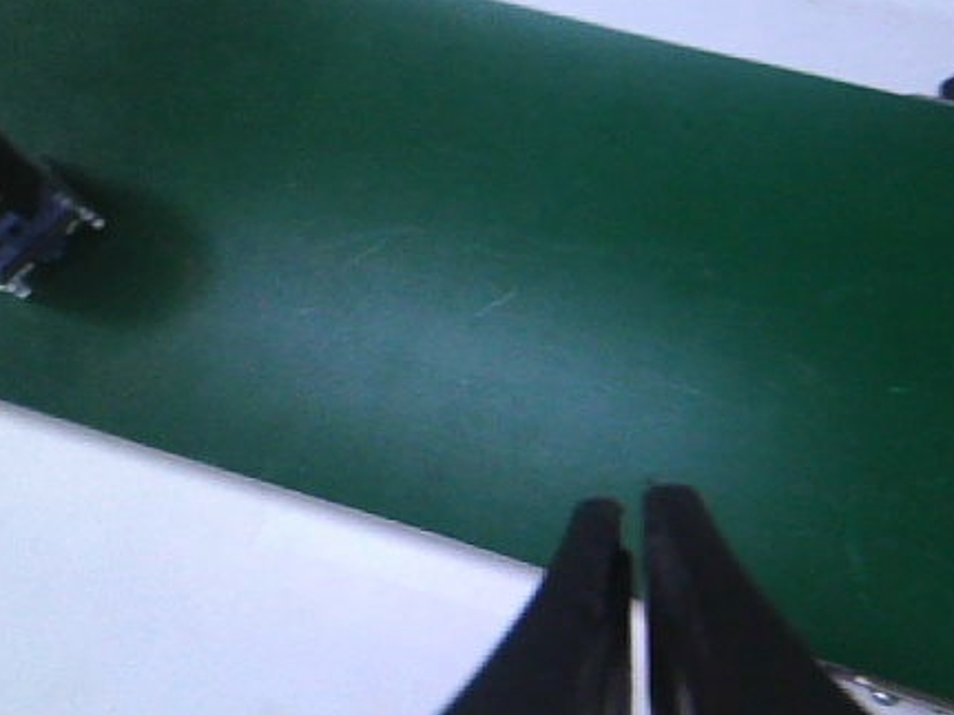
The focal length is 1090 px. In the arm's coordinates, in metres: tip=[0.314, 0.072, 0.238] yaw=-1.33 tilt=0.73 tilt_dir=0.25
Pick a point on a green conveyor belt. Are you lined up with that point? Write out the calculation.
Green conveyor belt: at (459, 264)
Going straight down, the gripper lands at: (665, 652)
Gap right in the image ≈ -0.051 m
Gap up in the image ≈ 0.098 m
Image right, in the arm's axes = (cos(yaw), sin(yaw)) = (cos(-1.33), sin(-1.33)) = (0.238, -0.971)
Image up, in the arm's axes = (-sin(yaw), cos(yaw)) = (0.971, 0.238)
Move = gap right * image right + gap up * image up = -0.051 * (0.238, -0.971) + 0.098 * (0.971, 0.238) = (0.083, 0.073) m
Goal = tip + move = (0.314, 0.072) + (0.083, 0.073) = (0.397, 0.145) m
Length of the move = sqrt(0.083^2 + 0.073^2) = 0.111 m
Lined up (within 0.02 m)? 0.111 >= 0.02, so no
